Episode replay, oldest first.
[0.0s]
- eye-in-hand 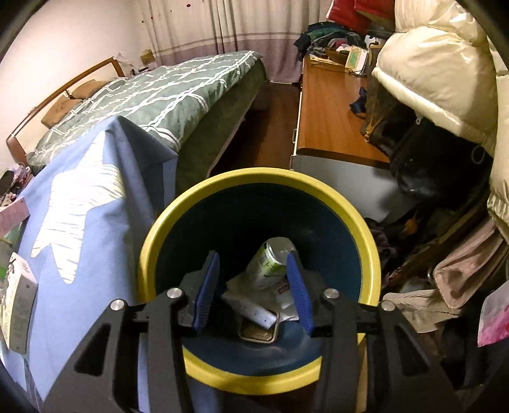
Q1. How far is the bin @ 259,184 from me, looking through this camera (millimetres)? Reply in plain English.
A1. I'd estimate 231 mm.

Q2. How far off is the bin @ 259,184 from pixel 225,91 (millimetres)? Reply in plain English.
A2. I get 916 mm.

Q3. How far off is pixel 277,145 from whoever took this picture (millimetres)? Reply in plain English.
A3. Around 1475 mm.

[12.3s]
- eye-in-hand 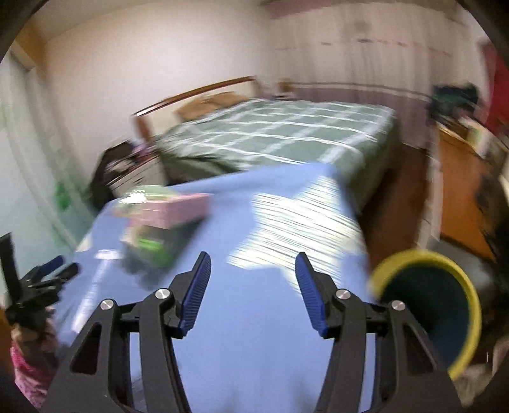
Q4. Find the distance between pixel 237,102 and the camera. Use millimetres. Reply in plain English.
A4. Close to 2279 mm.

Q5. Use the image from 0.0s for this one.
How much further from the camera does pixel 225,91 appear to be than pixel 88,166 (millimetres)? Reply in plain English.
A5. Roughly 712 mm.

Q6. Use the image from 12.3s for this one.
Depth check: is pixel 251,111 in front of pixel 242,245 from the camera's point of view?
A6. nope

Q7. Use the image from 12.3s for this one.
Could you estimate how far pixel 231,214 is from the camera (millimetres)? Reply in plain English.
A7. Roughly 335 mm from the viewpoint.

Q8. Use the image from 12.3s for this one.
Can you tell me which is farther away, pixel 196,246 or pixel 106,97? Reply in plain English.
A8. Pixel 106,97 lies farther out.

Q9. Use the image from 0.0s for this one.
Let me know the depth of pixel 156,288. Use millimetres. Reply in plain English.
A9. Estimated at 162 mm.

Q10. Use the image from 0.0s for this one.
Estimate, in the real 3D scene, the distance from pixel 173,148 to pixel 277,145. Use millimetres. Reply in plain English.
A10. Best guess: 1046 mm.

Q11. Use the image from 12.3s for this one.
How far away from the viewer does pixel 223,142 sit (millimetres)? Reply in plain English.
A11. Somewhere near 1272 mm.

